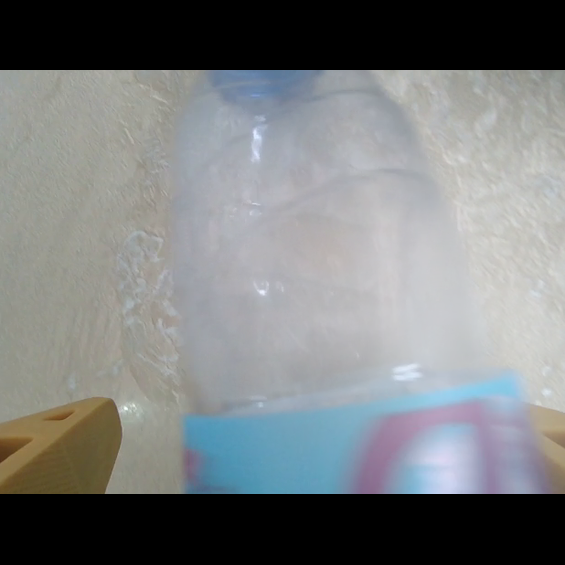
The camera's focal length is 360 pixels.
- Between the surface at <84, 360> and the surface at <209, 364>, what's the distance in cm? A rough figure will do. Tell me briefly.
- Straight line: 5 centimeters.
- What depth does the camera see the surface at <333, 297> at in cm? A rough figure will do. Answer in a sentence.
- The camera is 10 centimeters from the surface at <333, 297>.
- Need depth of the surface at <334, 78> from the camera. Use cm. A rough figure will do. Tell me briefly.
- Maybe 11 centimeters.
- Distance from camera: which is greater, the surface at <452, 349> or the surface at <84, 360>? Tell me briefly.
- Looks like the surface at <84, 360>.
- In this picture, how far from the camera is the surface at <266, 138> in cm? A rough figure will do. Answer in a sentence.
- The surface at <266, 138> sits about 11 centimeters away.
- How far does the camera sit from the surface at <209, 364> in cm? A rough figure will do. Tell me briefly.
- About 11 centimeters.
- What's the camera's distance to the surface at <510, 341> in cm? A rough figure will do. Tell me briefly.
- Estimated at 9 centimeters.
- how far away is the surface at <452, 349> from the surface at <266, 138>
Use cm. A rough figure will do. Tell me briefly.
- Straight line: 8 centimeters.
